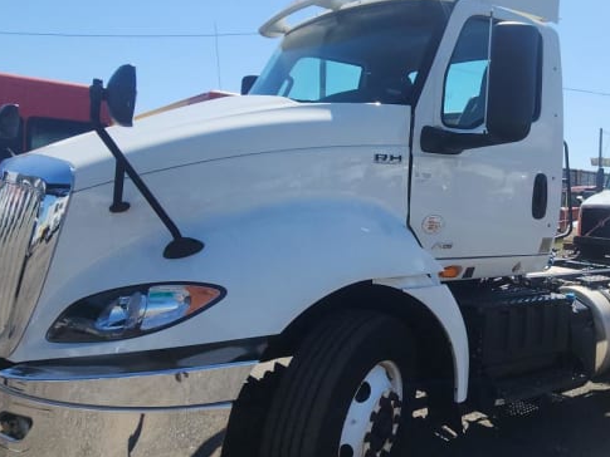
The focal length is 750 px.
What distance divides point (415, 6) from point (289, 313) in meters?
2.05

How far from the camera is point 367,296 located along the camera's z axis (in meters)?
3.46

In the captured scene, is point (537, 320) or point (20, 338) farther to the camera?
point (537, 320)

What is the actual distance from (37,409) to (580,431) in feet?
11.4

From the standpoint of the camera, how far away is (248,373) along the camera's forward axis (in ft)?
9.71

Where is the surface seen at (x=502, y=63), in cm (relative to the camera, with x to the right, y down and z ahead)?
(101, -85, 369)

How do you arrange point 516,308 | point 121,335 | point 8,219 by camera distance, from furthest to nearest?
point 516,308, point 8,219, point 121,335

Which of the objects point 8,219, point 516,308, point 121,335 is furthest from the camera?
point 516,308

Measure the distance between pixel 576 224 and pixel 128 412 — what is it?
11.4 m

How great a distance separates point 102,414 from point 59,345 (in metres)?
0.31

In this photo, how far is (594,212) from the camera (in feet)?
43.2

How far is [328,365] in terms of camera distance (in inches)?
121

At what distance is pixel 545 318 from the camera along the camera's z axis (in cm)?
432

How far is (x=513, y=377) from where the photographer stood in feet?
13.9

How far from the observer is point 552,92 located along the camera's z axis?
4511mm

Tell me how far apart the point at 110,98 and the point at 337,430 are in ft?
5.02

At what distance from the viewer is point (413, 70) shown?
3919 millimetres

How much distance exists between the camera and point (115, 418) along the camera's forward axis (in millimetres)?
2816

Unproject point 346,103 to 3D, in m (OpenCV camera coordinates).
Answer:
(0.22, -0.63, 3.76)

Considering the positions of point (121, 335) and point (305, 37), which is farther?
point (305, 37)

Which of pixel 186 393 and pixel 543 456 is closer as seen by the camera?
pixel 186 393

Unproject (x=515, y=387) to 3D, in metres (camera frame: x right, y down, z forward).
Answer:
(1.17, 0.90, 4.09)

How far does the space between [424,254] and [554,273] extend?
8.54 feet
